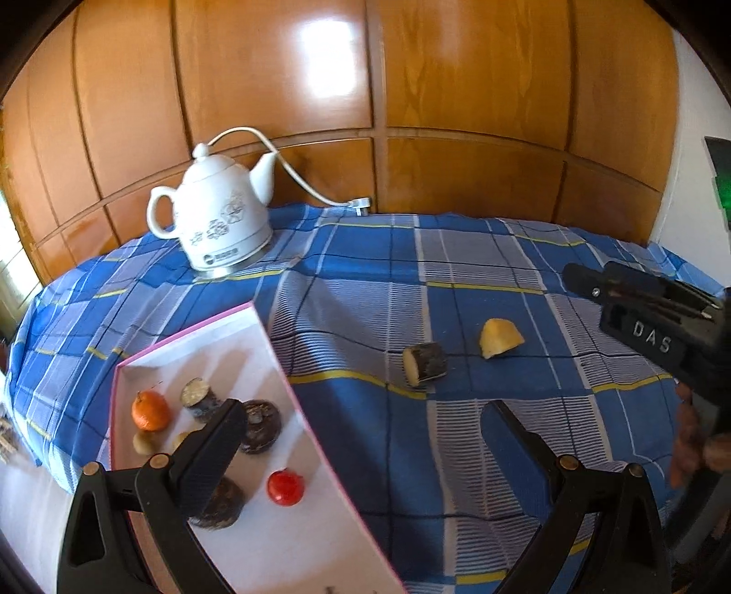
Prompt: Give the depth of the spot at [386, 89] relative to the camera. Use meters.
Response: 0.358 meters

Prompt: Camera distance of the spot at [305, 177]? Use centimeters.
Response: 48.4 centimeters

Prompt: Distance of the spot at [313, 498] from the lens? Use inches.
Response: 6.5 inches

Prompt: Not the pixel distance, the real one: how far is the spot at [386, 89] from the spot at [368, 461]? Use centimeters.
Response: 52.0 centimeters

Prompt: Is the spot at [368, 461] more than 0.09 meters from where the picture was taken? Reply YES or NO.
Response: YES

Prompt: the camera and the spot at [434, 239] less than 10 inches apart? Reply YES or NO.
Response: NO

